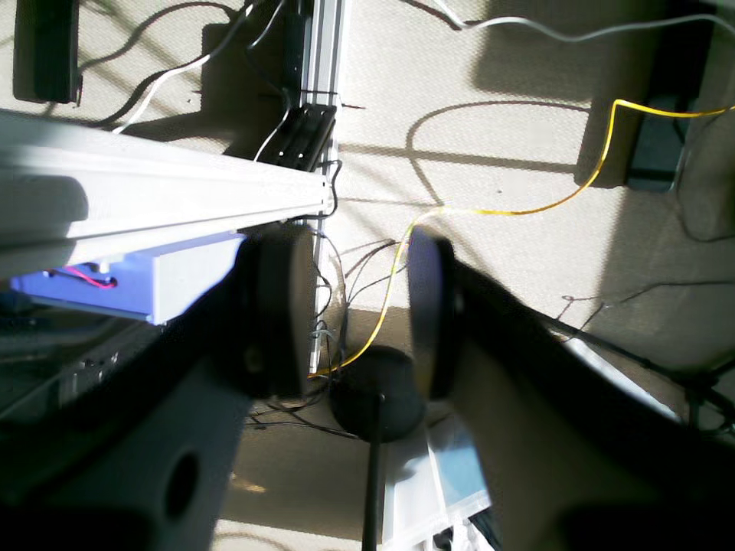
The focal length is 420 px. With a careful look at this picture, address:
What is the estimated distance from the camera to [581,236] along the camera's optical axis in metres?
0.45

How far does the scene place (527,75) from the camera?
0.40m

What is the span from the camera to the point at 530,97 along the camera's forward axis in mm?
408

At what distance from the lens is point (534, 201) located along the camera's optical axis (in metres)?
0.44

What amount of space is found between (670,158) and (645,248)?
94mm

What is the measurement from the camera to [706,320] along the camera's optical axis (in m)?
0.48

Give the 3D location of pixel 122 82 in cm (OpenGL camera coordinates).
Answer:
(-23.4, 18.5, -39.3)

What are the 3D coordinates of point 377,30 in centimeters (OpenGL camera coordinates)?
(1.0, 23.3, -39.8)

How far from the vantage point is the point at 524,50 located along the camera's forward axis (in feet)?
1.31

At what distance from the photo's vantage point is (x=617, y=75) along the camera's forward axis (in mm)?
401

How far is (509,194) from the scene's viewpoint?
43.6 cm

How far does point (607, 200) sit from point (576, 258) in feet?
0.22

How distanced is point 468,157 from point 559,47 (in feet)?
0.41

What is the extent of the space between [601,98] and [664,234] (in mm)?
162

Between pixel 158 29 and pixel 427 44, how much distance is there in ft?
0.82

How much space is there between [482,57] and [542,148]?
10.5 cm

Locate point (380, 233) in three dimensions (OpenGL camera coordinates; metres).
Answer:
(0.013, 0.045, -0.441)

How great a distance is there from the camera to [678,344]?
0.49 metres
